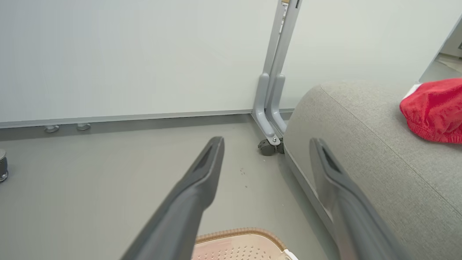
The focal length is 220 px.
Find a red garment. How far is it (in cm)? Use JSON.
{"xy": [451, 109], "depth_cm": 35.1}
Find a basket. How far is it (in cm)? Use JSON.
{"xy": [241, 257], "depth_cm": 43.1}
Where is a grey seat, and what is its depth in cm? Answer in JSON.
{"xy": [453, 193], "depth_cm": 32.1}
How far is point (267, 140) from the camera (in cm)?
76.7
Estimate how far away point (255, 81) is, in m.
0.79
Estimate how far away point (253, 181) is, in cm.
67.6
